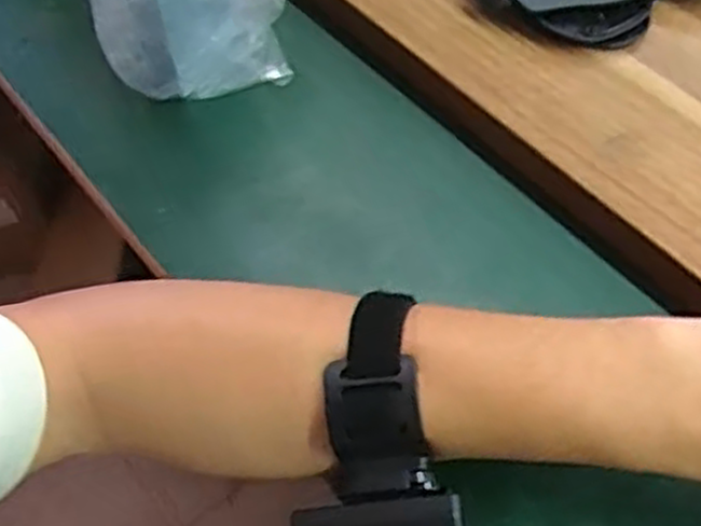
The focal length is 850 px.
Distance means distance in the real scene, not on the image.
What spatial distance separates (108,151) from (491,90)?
0.210 meters

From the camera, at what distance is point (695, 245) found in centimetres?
41.1

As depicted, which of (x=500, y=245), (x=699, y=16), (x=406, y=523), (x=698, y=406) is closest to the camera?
(x=698, y=406)

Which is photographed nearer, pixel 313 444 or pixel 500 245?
pixel 313 444

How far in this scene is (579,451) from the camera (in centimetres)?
31.2

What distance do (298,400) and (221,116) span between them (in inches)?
8.27

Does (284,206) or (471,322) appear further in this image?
(284,206)

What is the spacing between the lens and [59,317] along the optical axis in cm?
35.5

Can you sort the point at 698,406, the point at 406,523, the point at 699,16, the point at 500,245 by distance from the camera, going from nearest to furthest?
the point at 698,406
the point at 406,523
the point at 500,245
the point at 699,16

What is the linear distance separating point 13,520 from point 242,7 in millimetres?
769

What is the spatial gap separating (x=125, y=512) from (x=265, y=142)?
715mm

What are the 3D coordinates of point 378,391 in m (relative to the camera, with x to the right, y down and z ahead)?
(0.010, 0.047, 0.321)

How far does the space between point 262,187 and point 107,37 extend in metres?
0.122

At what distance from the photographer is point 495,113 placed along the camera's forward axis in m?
0.445

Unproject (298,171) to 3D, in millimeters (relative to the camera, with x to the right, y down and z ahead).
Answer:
(-28, -49, 452)

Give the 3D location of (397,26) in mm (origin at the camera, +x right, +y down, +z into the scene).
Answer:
(27, -136, 480)

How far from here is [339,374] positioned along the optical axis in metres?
0.326

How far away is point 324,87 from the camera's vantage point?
49.0cm

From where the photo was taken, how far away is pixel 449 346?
322 mm

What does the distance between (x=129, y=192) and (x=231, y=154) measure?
0.188ft

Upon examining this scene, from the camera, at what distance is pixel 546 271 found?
1.397 ft

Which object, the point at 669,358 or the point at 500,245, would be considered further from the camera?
the point at 500,245

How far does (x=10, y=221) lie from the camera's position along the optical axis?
3.605 feet
